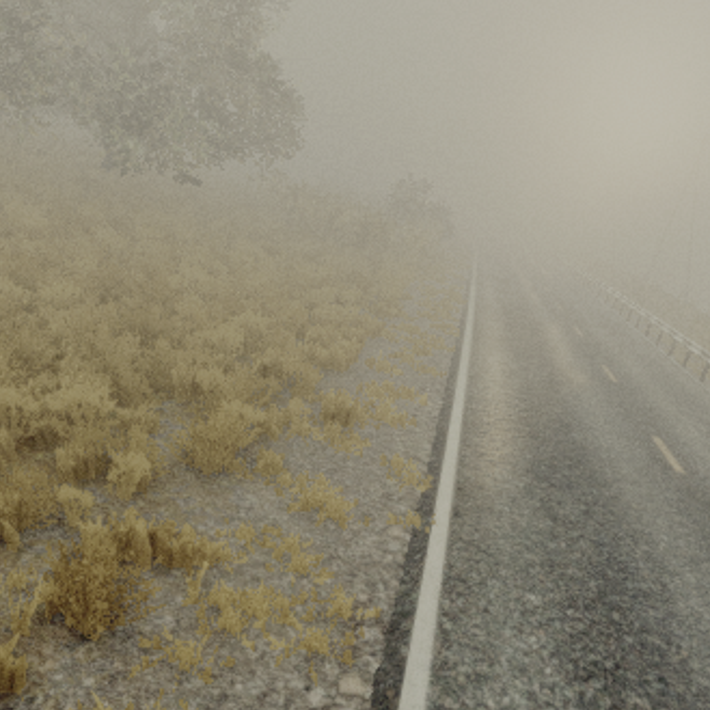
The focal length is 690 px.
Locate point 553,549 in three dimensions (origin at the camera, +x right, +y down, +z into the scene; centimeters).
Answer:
(206, 202, 679)

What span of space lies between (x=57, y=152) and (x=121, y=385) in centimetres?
2321

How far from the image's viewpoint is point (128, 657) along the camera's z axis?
4.36 metres

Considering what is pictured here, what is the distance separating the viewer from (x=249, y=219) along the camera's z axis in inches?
1027

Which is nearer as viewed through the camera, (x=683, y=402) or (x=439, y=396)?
(x=439, y=396)

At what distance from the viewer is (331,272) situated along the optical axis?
18.5 meters

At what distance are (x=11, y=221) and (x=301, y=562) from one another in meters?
11.5

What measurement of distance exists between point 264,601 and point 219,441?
6.92ft

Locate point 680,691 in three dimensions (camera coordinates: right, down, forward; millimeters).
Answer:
(2521, 2603, 4875)

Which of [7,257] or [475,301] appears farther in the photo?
[475,301]

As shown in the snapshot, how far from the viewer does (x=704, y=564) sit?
7.21m

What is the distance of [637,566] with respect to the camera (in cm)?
679

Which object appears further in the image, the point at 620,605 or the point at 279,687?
the point at 620,605

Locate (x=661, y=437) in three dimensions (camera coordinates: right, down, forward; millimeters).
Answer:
(5624, 1524, 12110)

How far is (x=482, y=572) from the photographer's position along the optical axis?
606 centimetres

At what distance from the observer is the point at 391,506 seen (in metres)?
7.33

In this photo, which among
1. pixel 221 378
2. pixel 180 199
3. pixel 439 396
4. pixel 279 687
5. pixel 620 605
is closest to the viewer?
pixel 279 687

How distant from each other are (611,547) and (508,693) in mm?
3140

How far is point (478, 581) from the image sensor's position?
590 cm

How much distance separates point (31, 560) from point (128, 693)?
153cm

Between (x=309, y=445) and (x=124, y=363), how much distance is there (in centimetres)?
249

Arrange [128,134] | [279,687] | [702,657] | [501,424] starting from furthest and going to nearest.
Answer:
[128,134], [501,424], [702,657], [279,687]

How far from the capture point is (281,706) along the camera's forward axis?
13.8 ft
